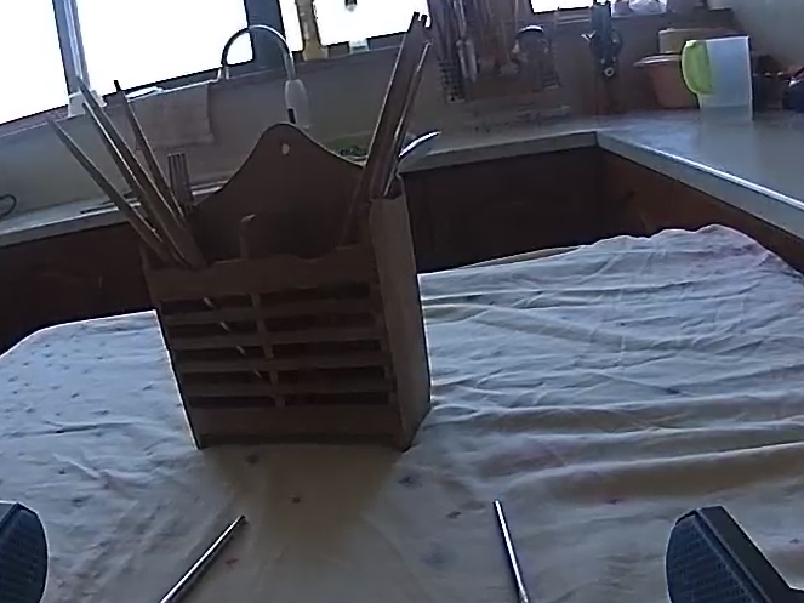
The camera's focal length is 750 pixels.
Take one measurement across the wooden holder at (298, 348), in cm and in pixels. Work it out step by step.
Physical size ≈ 18.7 cm
Edges: (262, 137), (304, 441)
Apparent size = sqrt((304 - 262)^2 + (441 - 137)^2) = 307 px
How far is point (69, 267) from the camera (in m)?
1.616
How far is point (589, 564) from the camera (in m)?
0.274
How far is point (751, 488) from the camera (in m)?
0.293
